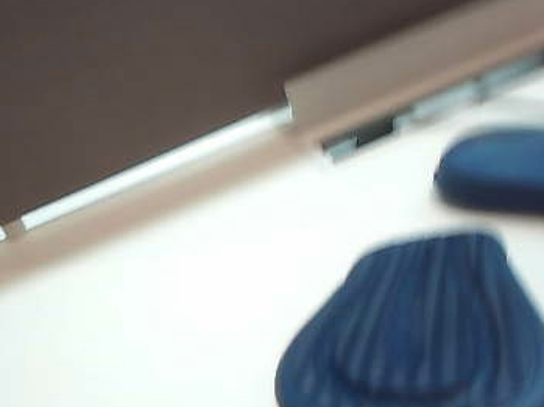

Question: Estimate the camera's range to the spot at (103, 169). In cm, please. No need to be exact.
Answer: Approximately 73 cm.

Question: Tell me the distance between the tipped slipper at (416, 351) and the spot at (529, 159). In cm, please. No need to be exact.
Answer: Approximately 27 cm.

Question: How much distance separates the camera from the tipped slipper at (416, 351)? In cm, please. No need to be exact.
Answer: Approximately 29 cm.

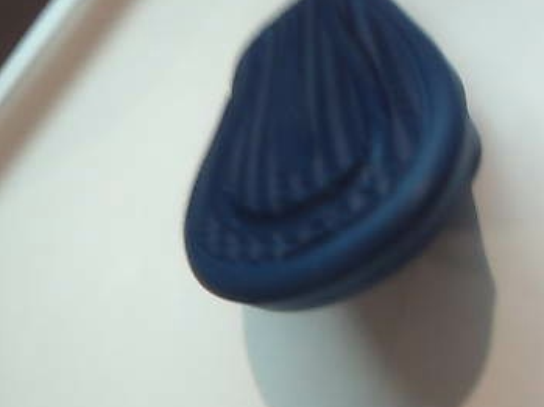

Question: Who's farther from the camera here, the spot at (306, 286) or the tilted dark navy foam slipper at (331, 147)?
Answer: The tilted dark navy foam slipper at (331, 147).

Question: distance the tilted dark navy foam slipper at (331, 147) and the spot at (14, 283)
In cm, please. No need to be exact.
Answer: Approximately 35 cm.

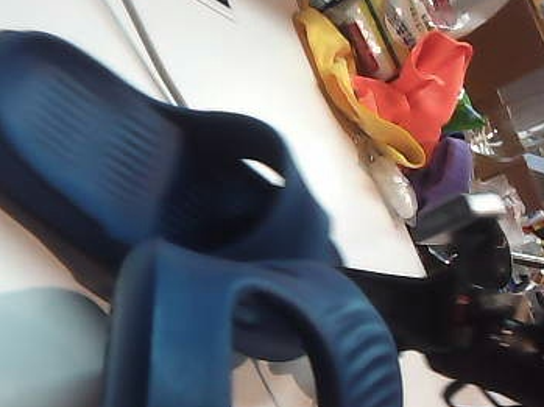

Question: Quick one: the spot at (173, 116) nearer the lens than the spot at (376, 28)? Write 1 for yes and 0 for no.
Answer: 1

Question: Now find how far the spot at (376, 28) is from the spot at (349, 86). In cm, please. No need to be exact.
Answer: Approximately 9 cm.

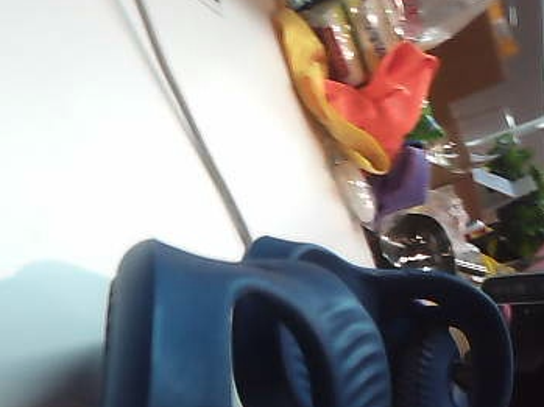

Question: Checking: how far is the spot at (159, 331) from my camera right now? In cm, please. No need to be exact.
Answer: Approximately 11 cm.

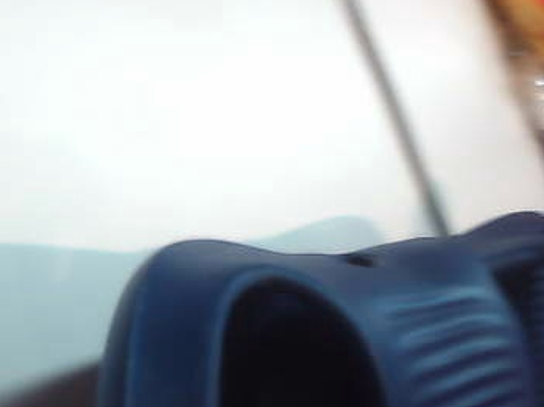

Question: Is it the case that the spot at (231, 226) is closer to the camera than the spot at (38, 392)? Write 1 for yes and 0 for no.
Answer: 0

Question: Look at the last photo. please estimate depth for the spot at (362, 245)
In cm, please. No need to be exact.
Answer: Approximately 40 cm.

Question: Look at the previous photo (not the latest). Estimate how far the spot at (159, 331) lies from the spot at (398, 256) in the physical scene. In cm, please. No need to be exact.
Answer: Approximately 90 cm.

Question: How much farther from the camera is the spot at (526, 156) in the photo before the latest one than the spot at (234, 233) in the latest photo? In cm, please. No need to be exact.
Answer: 121 cm.

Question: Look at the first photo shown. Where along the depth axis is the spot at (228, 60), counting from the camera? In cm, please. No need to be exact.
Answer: Approximately 72 cm.

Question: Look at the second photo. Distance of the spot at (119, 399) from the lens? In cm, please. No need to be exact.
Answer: Approximately 38 cm.

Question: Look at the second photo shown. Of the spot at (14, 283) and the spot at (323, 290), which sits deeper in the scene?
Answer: The spot at (14, 283).

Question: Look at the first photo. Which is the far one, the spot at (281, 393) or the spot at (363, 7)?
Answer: The spot at (363, 7).

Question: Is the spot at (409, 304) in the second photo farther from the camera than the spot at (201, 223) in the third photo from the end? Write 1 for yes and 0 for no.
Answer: 0

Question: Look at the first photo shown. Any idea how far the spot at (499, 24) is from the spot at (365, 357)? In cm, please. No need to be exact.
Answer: Approximately 58 cm.

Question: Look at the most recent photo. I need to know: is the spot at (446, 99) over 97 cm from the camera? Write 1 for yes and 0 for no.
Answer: 0

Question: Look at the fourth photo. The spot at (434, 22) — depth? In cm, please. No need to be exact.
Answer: Approximately 96 cm.

